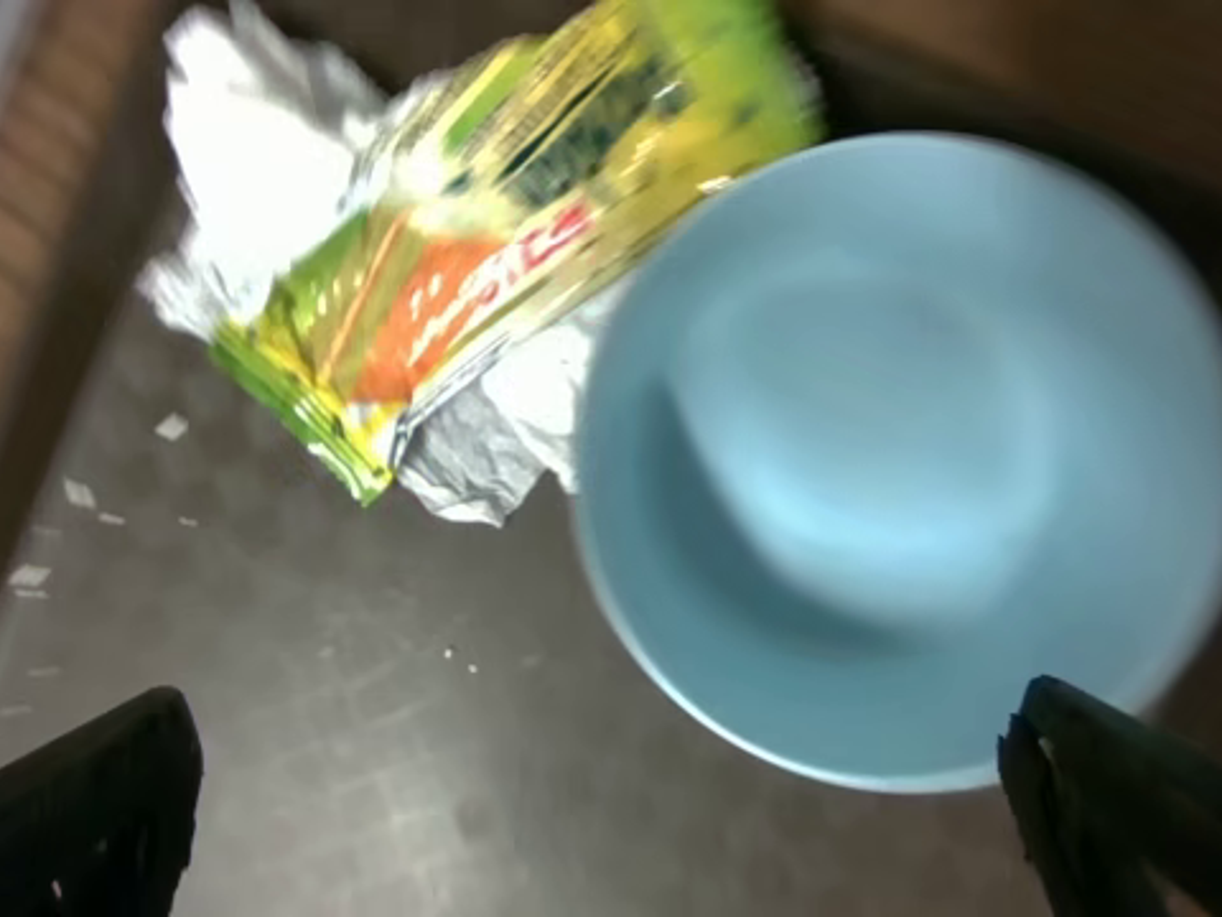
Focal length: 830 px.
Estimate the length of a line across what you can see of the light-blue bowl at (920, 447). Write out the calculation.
True size ≈ 12.1 cm
Edge pixels: (606, 611), (1212, 308)
Apparent size = √((1212 - 606)² + (611 - 308)²) = 678 px
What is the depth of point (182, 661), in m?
0.212
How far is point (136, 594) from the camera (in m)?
0.213
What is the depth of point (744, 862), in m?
0.202
